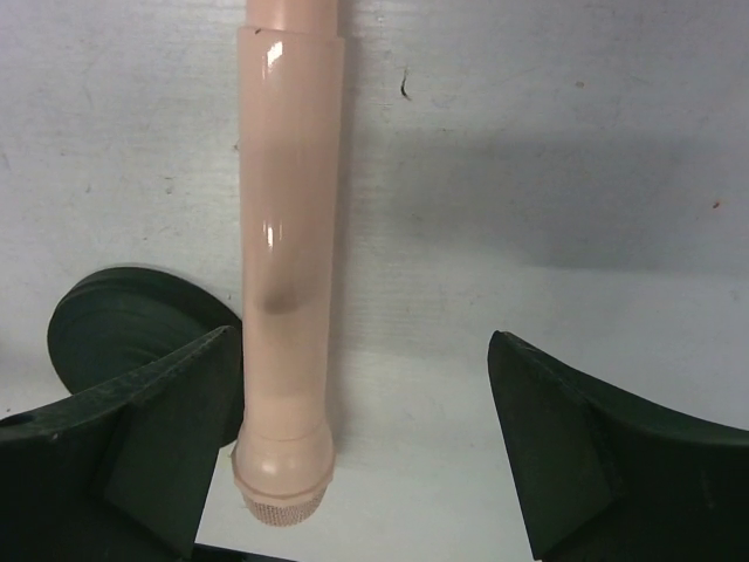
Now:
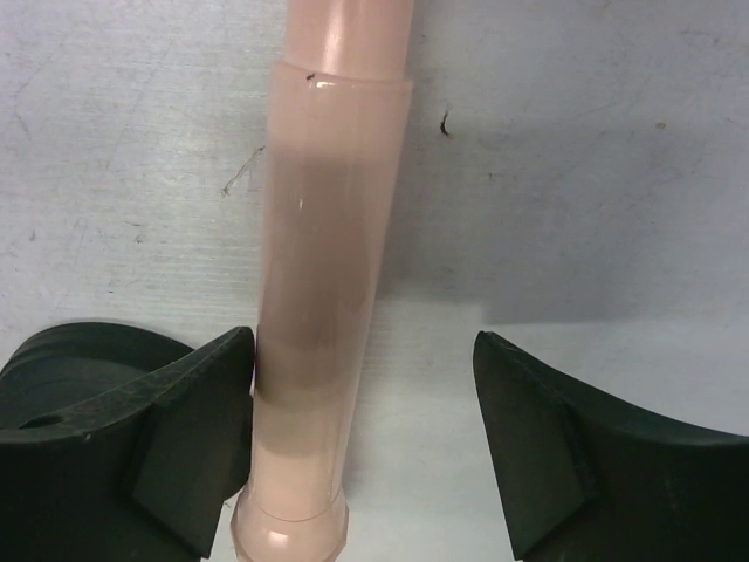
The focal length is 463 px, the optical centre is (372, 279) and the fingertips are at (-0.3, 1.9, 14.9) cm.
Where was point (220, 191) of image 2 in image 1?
[231, 147]
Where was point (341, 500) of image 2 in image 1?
[326, 432]
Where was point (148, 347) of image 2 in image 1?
[171, 286]
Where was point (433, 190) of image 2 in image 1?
[399, 145]
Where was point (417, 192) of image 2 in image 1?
[385, 148]
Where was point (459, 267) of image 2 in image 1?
[425, 214]
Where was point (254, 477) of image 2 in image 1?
[249, 414]
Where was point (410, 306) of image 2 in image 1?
[387, 251]
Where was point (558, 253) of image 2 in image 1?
[509, 201]
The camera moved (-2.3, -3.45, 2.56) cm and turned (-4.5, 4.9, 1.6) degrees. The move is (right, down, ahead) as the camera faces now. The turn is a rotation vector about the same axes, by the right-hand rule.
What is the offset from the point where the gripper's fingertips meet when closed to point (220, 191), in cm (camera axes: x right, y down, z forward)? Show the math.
Same point in image 1: (231, 147)
Lens distortion: small
Corrected for the turn = (231, 147) rotated by (4.5, -4.9, -1.6) degrees = (178, 107)
Disparity in y = 107 - 191 = -84 px
Pixels from centre = 107 - 279 = -172 px
Depth = (focal length × move down - pixels from centre × move ahead) / disparity = (463 × (-3.45) - (-172) × 2.56) / (-84) = (-1597.35 - (-440.32)) / (-84) = -1157.03 / (-84) = 13.8 cm
Right of the camera = (x - centre x) × depth / focal length = (220 - 372) × 13.8 / 463 = -4.5 cm
Down from the camera = (y - centre y) × depth / focal length = (191 - 279) × 13.8 / 463 = -2.6 cm
From the fingertips = (right, down, depth) - fingertips = (-4.5, -2.6, 13.8) - (-0.3, 1.9, 14.9) = (-4.2, -4.5, -1.1) cm
Would closing now pinch that exact spot? no
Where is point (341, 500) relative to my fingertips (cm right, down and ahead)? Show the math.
Same point in image 1: (326, 432)
Lens distortion: small
Corrected for the turn = (326, 432) rotated by (4.5, -4.9, -1.6) degrees = (291, 396)
Disparity in y = 396 - 500 = -104 px
Pixels from centre = 396 - 279 = 117 px
Depth = (focal length × move down - pixels from centre × move ahead) / disparity = (463 × (-3.45) - 117 × 2.56) / (-104) = (-1597.35 - 299.52) / (-104) = -1896.87 / (-104) = 18.2 cm
Right of the camera = (x - centre x) × depth / focal length = (341 - 372) × 18.2 / 463 = -1.2 cm
Down from the camera = (y - centre y) × depth / focal length = (500 - 279) × 18.2 / 463 = 8.7 cm
From the fingertips = (right, down, depth) - fingertips = (-1.2, 8.7, 18.2) - (-0.3, 1.9, 14.9) = (-0.9, 6.8, 3.3) cm
Would closing now pinch that exact spot? no
